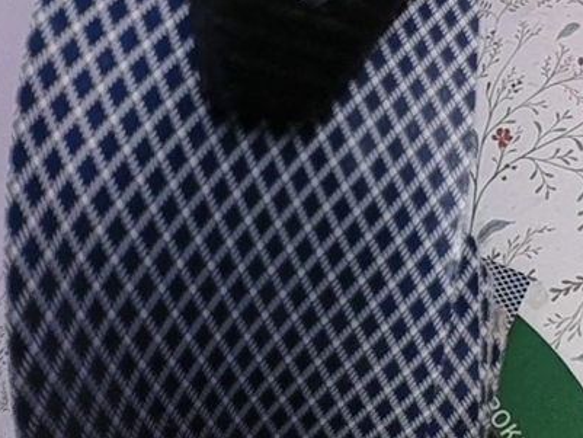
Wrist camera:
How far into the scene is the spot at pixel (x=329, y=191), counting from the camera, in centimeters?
6.1 centimeters
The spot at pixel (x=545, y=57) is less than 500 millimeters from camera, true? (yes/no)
Yes
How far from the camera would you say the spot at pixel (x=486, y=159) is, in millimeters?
326 millimeters
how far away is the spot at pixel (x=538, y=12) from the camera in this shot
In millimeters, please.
354 millimeters
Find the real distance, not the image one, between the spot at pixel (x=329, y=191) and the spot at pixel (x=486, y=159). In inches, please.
11.7 inches
